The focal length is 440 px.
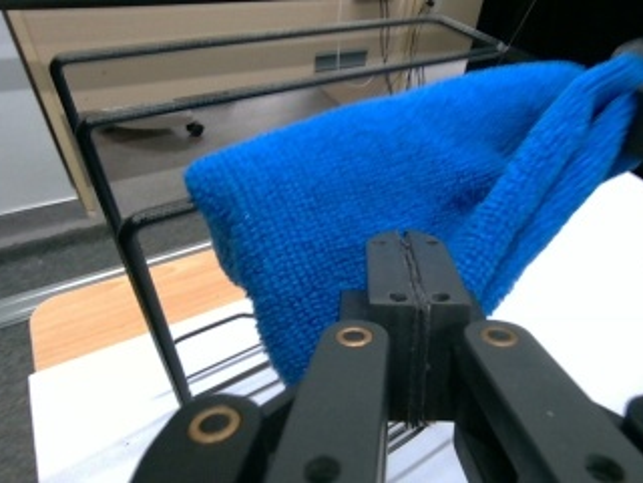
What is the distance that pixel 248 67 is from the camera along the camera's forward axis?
1.39 m

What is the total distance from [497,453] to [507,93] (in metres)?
0.12

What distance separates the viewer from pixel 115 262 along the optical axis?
4.200ft

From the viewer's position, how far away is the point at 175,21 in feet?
3.98

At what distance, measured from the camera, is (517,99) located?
146 mm

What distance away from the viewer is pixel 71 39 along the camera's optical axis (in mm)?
1127

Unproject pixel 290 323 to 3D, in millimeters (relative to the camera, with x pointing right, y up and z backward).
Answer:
(-8, -22, -118)

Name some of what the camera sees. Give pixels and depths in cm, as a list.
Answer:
- blue cloth [382, 202]: 13.7 cm

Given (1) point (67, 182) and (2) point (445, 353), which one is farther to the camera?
(1) point (67, 182)

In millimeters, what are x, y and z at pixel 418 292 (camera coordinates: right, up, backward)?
(19, -10, -83)

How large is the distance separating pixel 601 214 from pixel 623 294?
153 mm

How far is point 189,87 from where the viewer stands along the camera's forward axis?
4.409ft

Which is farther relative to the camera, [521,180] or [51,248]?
[51,248]

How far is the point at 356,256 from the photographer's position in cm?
12.4

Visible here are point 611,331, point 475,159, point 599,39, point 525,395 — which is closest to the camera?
point 525,395

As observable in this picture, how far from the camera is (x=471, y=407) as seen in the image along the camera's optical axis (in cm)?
7.3

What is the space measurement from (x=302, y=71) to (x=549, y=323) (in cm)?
128.2

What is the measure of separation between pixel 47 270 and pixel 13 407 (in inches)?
15.77
